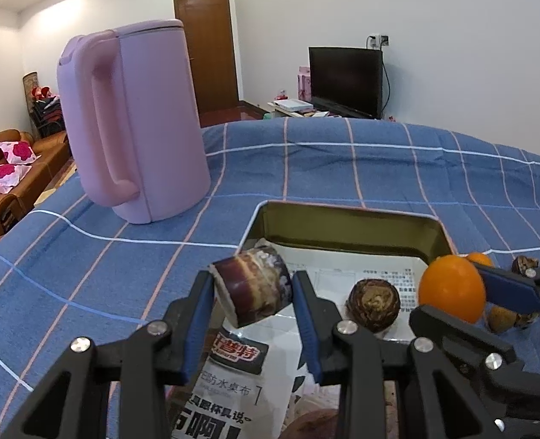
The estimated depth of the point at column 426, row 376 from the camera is 5.4 centimeters.
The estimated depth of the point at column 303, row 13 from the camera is 183.0 centimeters.
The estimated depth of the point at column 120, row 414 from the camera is 4.1 centimeters.
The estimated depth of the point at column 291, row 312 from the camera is 17.2 centimeters.
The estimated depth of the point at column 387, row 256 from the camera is 20.8 centimeters.
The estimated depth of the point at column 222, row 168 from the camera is 35.7 centimeters.
